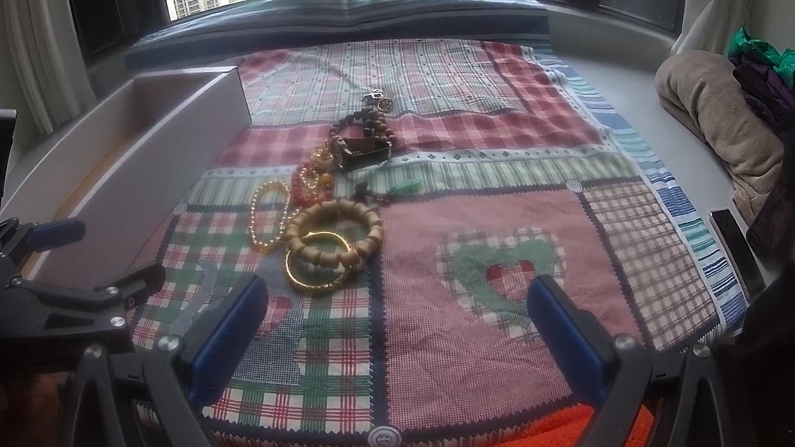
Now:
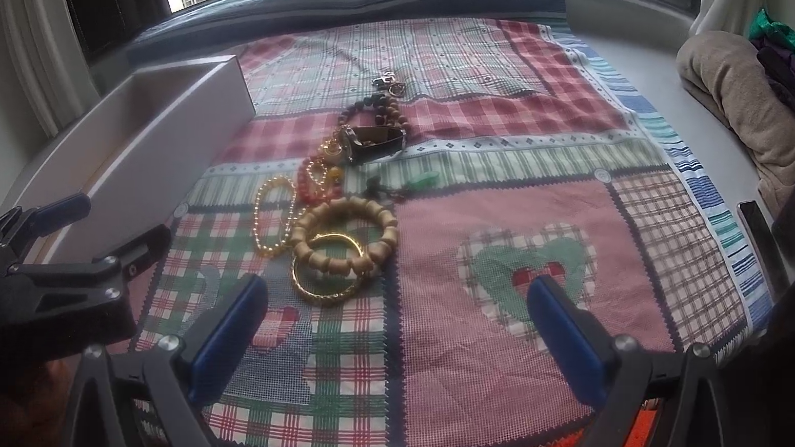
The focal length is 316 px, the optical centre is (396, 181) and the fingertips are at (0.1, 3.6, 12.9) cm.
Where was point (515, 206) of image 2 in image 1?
[490, 211]
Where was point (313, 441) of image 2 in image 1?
[302, 418]
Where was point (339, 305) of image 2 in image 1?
[328, 295]
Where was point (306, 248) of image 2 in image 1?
[299, 243]
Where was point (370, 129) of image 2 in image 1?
[359, 140]
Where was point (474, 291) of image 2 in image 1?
[451, 285]
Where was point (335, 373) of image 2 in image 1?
[324, 356]
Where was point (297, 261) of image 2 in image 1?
[291, 255]
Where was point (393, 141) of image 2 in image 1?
[380, 151]
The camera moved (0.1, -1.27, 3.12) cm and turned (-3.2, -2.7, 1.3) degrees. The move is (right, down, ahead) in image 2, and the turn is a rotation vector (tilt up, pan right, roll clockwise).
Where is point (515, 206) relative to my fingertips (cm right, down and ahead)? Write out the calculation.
Same point in image 1: (490, 211)
Lens distortion: small
With the camera's turn undone = (490, 211) rotated by (3.2, 2.7, -1.3) degrees = (507, 191)
Shift in y = 191 − 206 = -15 px
Pixels from centre = 191 − 181 = 10 px
Depth = (focal length × move down − pixels from centre × move ahead) ÷ shift = (316 × (-1.27) − 10 × 3.12) ÷ (-15) = (-401.32 − 31.2) ÷ (-15) = -432.52 ÷ (-15) = 28.8 cm
Right of the camera ≈ 11.5 cm
Down from the camera ≈ 2.3 cm
From the fingertips = (right, down, depth) − fingertips = (11.5, 2.3, 28.8) − (0.1, 3.6, 12.9) = (11.4, -1.3, 15.9) cm
Is that point where the fingertips would close? no
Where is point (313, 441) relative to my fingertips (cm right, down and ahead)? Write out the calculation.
Same point in image 1: (302, 418)
Lens distortion: too large to triangulate
Estimated depth ≈ 15.4 cm
Right of the camera ≈ -5.6 cm
Down from the camera ≈ 17.5 cm
From the fingertips = (right, down, depth) − fingertips = (-5.6, 17.5, 15.4) − (0.1, 3.6, 12.9) = (-5.7, 13.9, 2.5) cm
Is that point where the fingertips would close? no
